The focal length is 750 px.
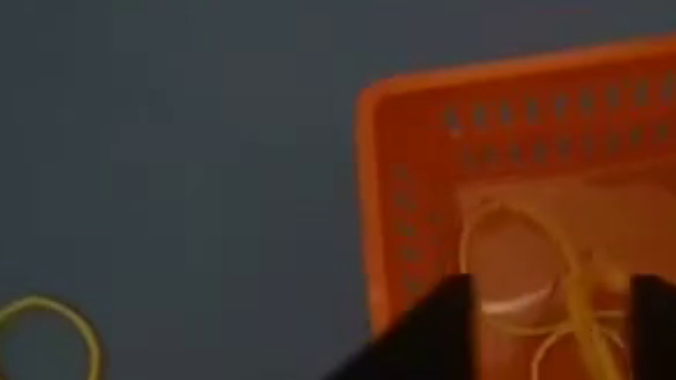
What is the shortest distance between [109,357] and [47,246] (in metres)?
0.044

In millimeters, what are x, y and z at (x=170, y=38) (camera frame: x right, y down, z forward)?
(-56, -52, 273)

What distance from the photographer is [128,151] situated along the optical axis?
0.268 m

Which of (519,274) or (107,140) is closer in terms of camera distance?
(519,274)

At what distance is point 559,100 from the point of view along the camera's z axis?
18.4cm

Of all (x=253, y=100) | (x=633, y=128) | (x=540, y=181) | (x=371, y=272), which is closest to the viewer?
(x=371, y=272)

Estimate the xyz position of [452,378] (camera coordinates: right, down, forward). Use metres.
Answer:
(0.012, 0.019, 0.077)

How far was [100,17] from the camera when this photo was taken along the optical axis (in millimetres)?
283

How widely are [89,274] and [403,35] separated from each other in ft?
0.417

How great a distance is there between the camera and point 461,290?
9.7cm

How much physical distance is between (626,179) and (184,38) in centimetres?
15.6

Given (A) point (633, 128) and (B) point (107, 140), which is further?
(B) point (107, 140)

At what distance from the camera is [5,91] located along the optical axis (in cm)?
28.7

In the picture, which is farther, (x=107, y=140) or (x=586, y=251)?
(x=107, y=140)

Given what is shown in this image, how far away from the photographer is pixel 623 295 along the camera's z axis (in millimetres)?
204

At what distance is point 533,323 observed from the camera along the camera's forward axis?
0.210m

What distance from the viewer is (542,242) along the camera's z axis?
21.5 centimetres

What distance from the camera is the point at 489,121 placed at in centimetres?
19.4

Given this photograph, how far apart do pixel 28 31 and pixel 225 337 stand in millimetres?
133

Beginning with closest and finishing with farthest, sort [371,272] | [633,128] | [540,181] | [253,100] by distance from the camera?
[371,272]
[633,128]
[540,181]
[253,100]

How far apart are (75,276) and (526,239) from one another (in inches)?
5.75

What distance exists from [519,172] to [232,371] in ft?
0.347

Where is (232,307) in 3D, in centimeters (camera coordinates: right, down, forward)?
(-3.1, 3.6, 24.5)
